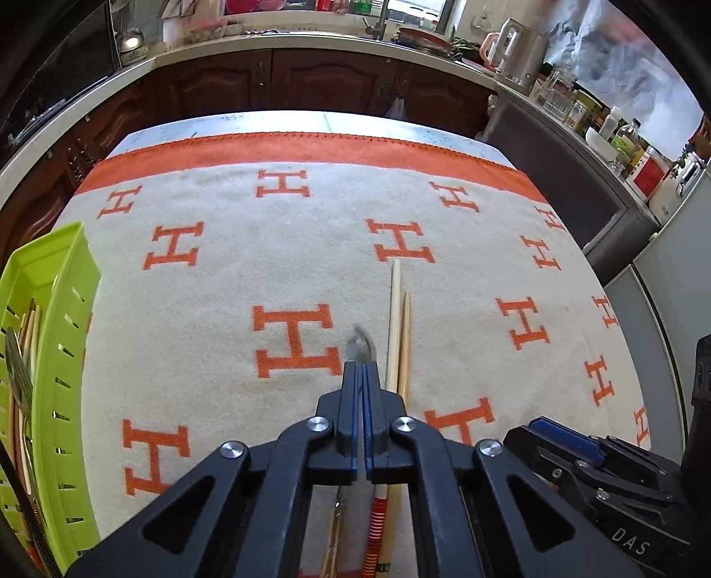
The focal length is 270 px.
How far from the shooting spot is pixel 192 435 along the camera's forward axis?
0.366 feet

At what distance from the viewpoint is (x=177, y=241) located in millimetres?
172

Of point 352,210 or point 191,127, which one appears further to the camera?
point 191,127

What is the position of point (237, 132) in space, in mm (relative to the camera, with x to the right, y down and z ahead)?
(-148, -213, 275)

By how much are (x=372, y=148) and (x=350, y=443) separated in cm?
30.8

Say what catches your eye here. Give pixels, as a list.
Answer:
- lime-green slotted plastic tray (53, 285)

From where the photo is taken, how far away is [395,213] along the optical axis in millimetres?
225

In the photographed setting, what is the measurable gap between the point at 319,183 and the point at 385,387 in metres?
0.183

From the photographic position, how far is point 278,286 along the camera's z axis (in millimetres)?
167

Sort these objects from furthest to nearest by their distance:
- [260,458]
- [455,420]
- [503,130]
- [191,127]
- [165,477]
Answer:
[503,130] > [191,127] > [455,420] > [165,477] > [260,458]

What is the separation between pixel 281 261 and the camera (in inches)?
7.01

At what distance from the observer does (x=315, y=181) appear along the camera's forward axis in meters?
0.232

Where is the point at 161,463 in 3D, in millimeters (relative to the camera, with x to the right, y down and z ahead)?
(-102, 86, 98)

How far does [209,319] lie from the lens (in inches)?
5.80

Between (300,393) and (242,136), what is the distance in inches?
11.61

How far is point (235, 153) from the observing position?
0.795 feet

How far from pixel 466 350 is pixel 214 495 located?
162 mm

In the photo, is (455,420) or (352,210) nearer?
(455,420)
